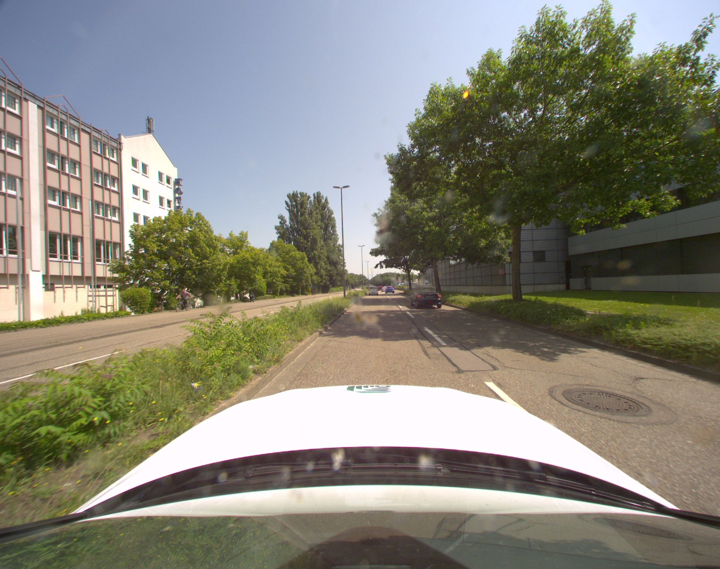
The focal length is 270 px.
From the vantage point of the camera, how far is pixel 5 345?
29.4 ft

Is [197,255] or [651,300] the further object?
[197,255]

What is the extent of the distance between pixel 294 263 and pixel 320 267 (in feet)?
69.0

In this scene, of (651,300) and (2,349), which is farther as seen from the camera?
(651,300)

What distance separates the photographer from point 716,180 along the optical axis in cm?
702

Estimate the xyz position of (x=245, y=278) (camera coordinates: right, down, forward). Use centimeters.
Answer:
(-1437, -56, 3235)

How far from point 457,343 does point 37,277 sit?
1177 inches

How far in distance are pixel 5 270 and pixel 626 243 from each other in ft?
146

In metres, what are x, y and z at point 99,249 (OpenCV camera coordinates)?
(-26.70, -3.27, 27.09)

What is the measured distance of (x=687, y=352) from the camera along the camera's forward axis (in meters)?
4.75

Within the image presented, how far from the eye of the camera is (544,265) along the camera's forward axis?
27164 millimetres

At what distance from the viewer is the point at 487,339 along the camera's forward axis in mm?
7842

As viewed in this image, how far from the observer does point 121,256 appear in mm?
26752

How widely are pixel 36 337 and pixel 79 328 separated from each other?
2277mm

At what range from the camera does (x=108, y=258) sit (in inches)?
1008

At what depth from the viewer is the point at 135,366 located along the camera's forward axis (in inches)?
115

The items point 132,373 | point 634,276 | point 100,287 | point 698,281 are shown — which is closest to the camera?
point 132,373

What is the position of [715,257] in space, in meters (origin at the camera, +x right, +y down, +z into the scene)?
(19.95, -1.42, 15.33)

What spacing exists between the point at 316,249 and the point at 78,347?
64.0 metres

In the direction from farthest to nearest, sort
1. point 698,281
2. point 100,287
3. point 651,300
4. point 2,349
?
point 100,287, point 698,281, point 651,300, point 2,349

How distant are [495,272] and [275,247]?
37733 mm

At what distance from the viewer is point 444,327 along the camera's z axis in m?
10.2

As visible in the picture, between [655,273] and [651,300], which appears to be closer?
[651,300]
